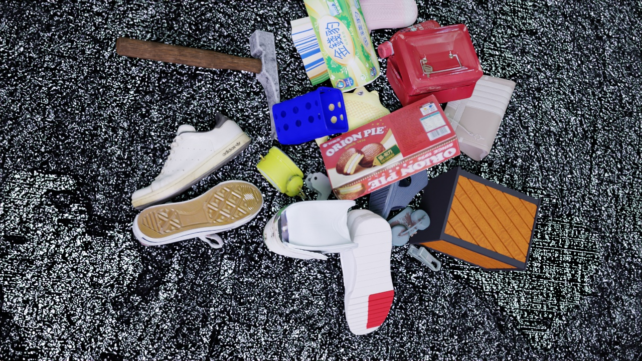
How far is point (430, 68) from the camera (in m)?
0.875
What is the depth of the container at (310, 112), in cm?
87.2
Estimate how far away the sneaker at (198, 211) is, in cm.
82.8
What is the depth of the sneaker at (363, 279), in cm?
86.8
